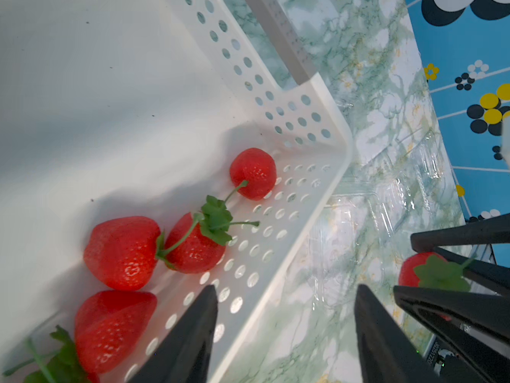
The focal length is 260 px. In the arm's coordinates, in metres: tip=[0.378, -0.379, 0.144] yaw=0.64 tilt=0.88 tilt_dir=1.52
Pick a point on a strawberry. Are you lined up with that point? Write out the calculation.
Strawberry: at (120, 258)
Spot straight below the gripper: (193, 256)
Offset right in the picture ≈ -0.040 m
Offset up in the picture ≈ 0.003 m
Picture right, in the arm's axes = (cos(yaw), sin(yaw)) = (cos(0.64), sin(0.64)) = (0.802, 0.597)
Picture up, in the arm's axes = (-sin(yaw), cos(yaw)) = (-0.597, 0.802)
Move = offset right × picture right + offset up × picture up = -0.040 × (0.802, 0.597) + 0.003 × (-0.597, 0.802) = (-0.034, -0.021) m
Target = tip + move = (0.378, -0.379) + (-0.034, -0.021) = (0.344, -0.400) m
Distance to move = √((-0.034)² + (-0.021)²) = 0.040 m
Lined up (within 0.02 m)? 0.040 ≥ 0.02, so no
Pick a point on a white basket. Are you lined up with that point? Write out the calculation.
White basket: at (109, 118)
Spot straight below the gripper: (193, 256)
Offset right in the picture ≈ -0.051 m
Offset up in the picture ≈ 0.085 m
Picture right, in the arm's axes = (cos(yaw), sin(yaw)) = (cos(0.64), sin(0.64)) = (0.802, 0.597)
Picture up, in the arm's axes = (-sin(yaw), cos(yaw)) = (-0.597, 0.802)
Move = offset right × picture right + offset up × picture up = -0.051 × (0.802, 0.597) + 0.085 × (-0.597, 0.802) = (-0.092, 0.038) m
Target = tip + move = (0.378, -0.379) + (-0.092, 0.038) = (0.286, -0.341) m
Distance to move = √((-0.092)² + 0.038²) = 0.100 m
Lined up (within 0.02 m)? 0.100 ≥ 0.02, so no
